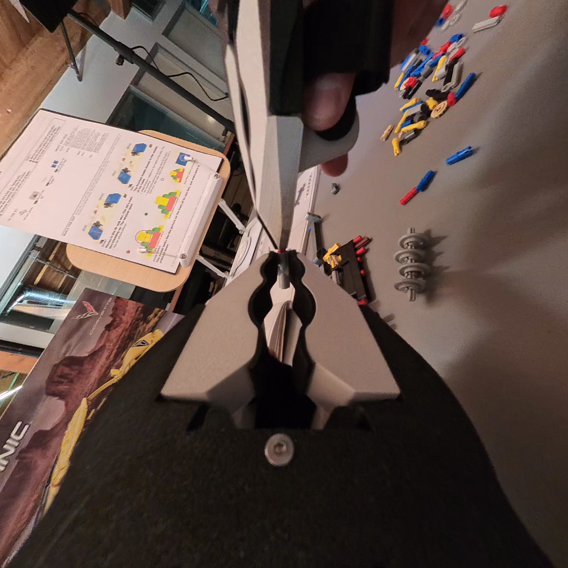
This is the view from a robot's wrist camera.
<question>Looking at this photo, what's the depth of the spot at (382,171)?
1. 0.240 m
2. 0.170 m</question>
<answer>1.</answer>
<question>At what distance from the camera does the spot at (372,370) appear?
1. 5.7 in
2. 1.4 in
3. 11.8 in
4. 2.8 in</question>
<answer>4.</answer>
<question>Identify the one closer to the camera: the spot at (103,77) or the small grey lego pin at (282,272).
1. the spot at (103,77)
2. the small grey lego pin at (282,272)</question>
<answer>2.</answer>
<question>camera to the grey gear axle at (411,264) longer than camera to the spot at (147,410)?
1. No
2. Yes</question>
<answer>2.</answer>
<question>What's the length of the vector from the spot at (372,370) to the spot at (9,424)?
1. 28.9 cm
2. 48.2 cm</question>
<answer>2.</answer>
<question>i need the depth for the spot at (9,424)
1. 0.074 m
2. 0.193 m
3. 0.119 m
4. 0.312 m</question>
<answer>4.</answer>
